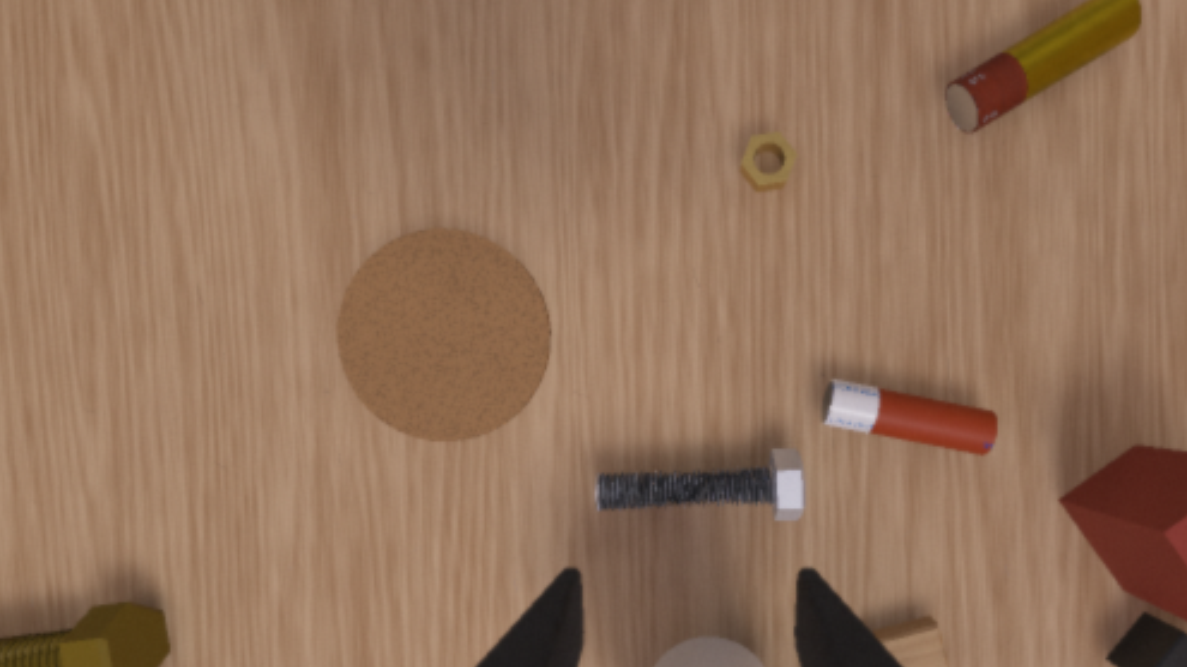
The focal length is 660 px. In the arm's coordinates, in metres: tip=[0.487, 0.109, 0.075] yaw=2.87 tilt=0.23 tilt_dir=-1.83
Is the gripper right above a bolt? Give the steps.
Bolt: pixel (711, 488)
Where the gripper would land: (690, 480)
Offset right in the picture ≈ 0.007 m
Offset up in the picture ≈ -0.004 m
Picture right, in the arm's axes = (cos(yaw), sin(yaw)) = (cos(2.87), sin(2.87)) = (-0.963, 0.268)
Picture up, in the arm's axes = (-sin(yaw), cos(yaw)) = (-0.268, -0.963)
Move = offset right × picture right + offset up × picture up = 0.007 × (-0.963, 0.268) + (-0.004) × (-0.268, -0.963) = (-0.006, 0.006) m
Target = tip + move = (0.487, 0.109) + (-0.006, 0.006) = (0.481, 0.115) m
Distance to move = √((-0.006)² + 0.006²) = 0.008 m
Lined up (within 0.02 m)? 0.008 < 0.02, so yes
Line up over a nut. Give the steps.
Nut: pixel (775, 147)
Where the gripper would land: (690, 480)
Offset right in the picture ≈ 0.033 m
Offset up in the picture ≈ 0.130 m
Picture right, in the arm's axes = (cos(yaw), sin(yaw)) = (cos(2.87), sin(2.87)) = (-0.963, 0.268)
Picture up, in the arm's axes = (-sin(yaw), cos(yaw)) = (-0.268, -0.963)
Move = offset right × picture right + offset up × picture up = 0.033 × (-0.963, 0.268) + 0.130 × (-0.268, -0.963) = (-0.067, -0.116) m
Target = tip + move = (0.487, 0.109) + (-0.067, -0.116) = (0.420, -0.007) m
Distance to move = √((-0.067)² + (-0.116)²) = 0.134 m
Lined up already (within 0.02 m)? 0.134 ≥ 0.02, so no
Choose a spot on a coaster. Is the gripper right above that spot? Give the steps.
Coaster: pixel (444, 334)
Where the gripper would land: (690, 480)
Offset right in the picture ≈ -0.100 m
Offset up in the picture ≈ 0.057 m
Picture right, in the arm's axes = (cos(yaw), sin(yaw)) = (cos(2.87), sin(2.87)) = (-0.963, 0.268)
Picture up, in the arm's axes = (-sin(yaw), cos(yaw)) = (-0.268, -0.963)
Move = offset right × picture right + offset up × picture up = -0.100 × (-0.963, 0.268) + 0.057 × (-0.268, -0.963) = (0.081, -0.082) m
Target = tip + move = (0.487, 0.109) + (0.081, -0.082) = (0.568, 0.027) m
Distance to move = √(0.081² + (-0.082)²) = 0.115 m
Lined up (within 0.02 m)? 0.115 ≥ 0.02, so no
